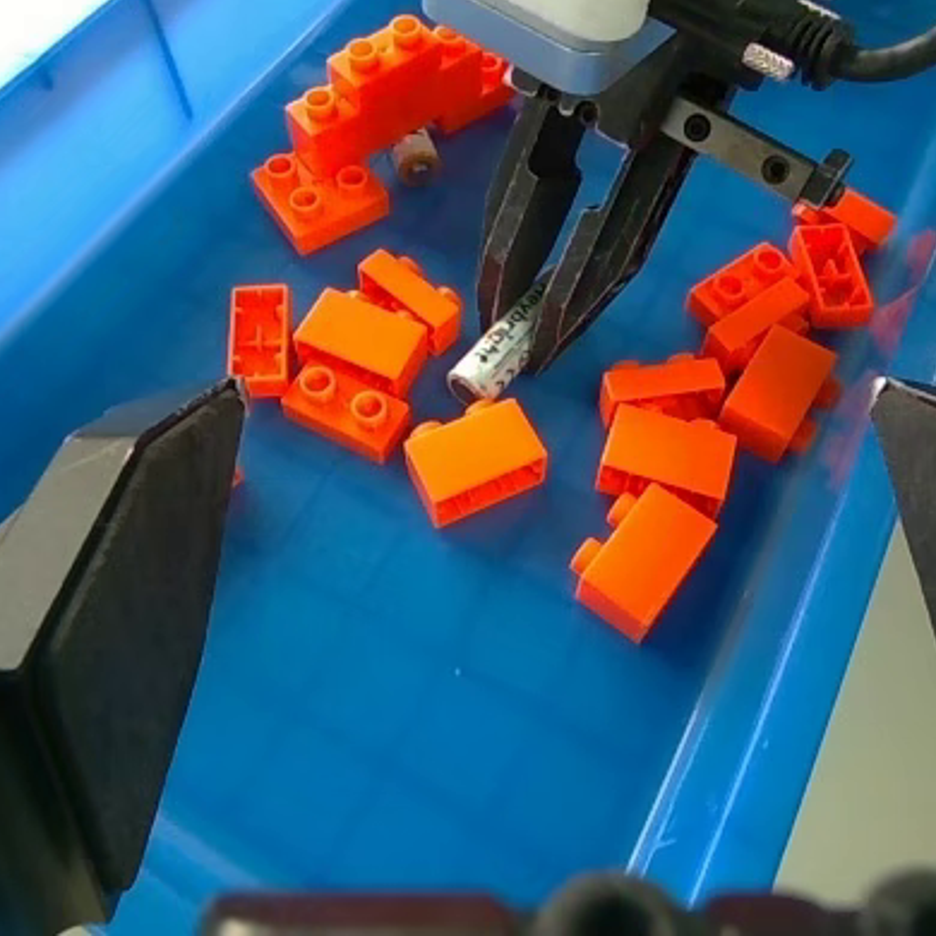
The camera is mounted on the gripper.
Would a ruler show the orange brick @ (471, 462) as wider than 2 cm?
Yes

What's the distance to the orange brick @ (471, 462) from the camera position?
Depth: 218 mm.

